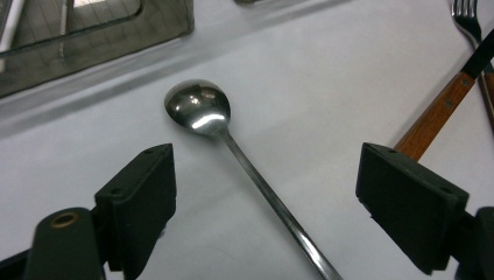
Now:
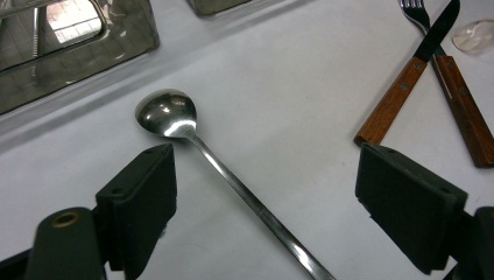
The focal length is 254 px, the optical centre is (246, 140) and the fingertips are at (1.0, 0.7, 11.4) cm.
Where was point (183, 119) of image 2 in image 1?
[213, 114]
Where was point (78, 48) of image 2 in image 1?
[109, 27]
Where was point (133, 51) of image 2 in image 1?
[166, 35]
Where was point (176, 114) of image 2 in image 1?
[206, 108]
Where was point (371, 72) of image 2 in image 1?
[413, 84]
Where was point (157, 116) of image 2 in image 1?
[187, 107]
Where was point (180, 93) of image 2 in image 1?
[211, 86]
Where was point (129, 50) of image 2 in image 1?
[162, 33]
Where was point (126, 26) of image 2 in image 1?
[161, 7]
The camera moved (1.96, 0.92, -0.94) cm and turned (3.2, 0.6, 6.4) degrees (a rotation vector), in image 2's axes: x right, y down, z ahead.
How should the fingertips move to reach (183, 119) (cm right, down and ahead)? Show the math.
Match in image 1: (213, 114)
Lens distortion: small
With the camera's turn undone = (213, 114) rotated by (-3.2, -0.6, -6.4) degrees = (209, 132)
Parallax in x = 209 - 183 = 26 px
Pixels from centre = 209 - 246 = -37 px
Depth = (focal length · move right - pixels from centre · move ahead) / parallax = (254 · 1.96 - (-37) · (-0.94)) / 26 = (497.84 - 34.78) / 26 = 463.06 / 26 = 17.8 cm
Right of the camera = (x - centre x) · depth / focal length = (183 - 246) · 17.8 / 254 = -4.4 cm
Down from the camera = (y - centre y) · depth / focal length = (119 - 140) · 17.8 / 254 = -1.5 cm
Offset = (right, down, depth) - fingertips = (-4.4, -1.5, 17.8) - (1.0, 0.7, 11.4) = (-5.4, -2.2, 6.4) cm
Between the fingers? no
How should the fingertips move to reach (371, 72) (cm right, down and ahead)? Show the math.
Match in image 1: (413, 84)
Lens distortion: small
With the camera's turn undone = (413, 84) rotated by (-3.2, -0.6, -6.4) degrees = (401, 81)
Parallax in x = 401 - 371 = 30 px
Pixels from centre = 401 - 246 = 155 px
Depth = (focal length · move right - pixels from centre · move ahead) / parallax = (254 · 1.96 - 155 · (-0.94)) / 30 = (497.84 - (-145.7)) / 30 = 643.54 / 30 = 21.5 cm
Right of the camera = (x - centre x) · depth / focal length = (371 - 246) · 21.5 / 254 = 10.6 cm
Down from the camera = (y - centre y) · depth / focal length = (72 - 140) · 21.5 / 254 = -5.8 cm
Offset = (right, down, depth) - fingertips = (10.6, -5.8, 21.5) - (1.0, 0.7, 11.4) = (9.6, -6.5, 10.1) cm
Between the fingers? no
